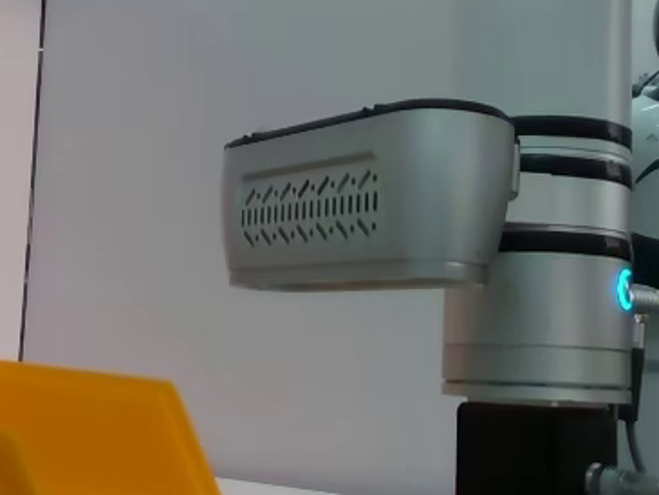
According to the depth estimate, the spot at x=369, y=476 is 83 centimeters from the camera.
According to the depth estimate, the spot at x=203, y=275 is 85 centimeters from the camera.
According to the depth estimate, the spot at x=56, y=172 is 87 centimeters from the camera.
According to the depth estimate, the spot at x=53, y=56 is 87 centimeters from the camera.
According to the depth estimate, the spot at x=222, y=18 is 84 centimeters from the camera.
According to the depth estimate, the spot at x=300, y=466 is 84 centimeters from the camera.
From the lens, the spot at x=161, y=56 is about 85 centimeters away.
